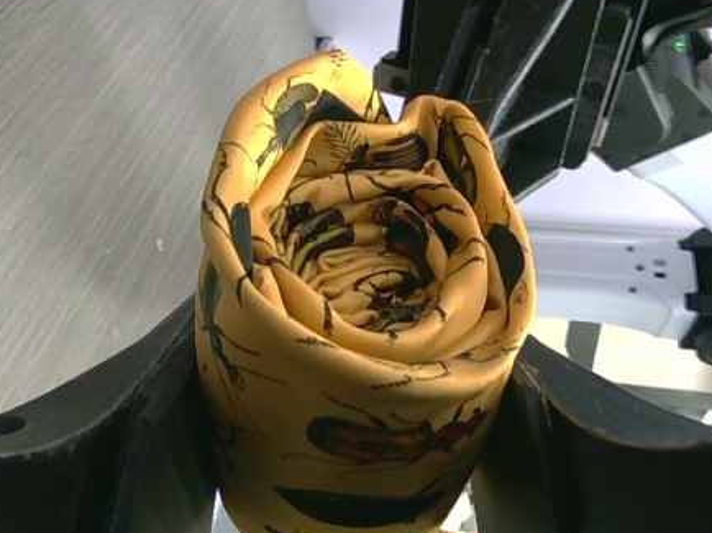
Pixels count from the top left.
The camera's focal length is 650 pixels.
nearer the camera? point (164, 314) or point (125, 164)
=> point (125, 164)
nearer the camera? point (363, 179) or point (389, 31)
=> point (363, 179)
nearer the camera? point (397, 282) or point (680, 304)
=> point (397, 282)
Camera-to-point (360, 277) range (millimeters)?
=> roughly 115mm
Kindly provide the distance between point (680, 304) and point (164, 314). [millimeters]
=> roughly 345mm
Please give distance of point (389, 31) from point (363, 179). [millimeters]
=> roughly 612mm
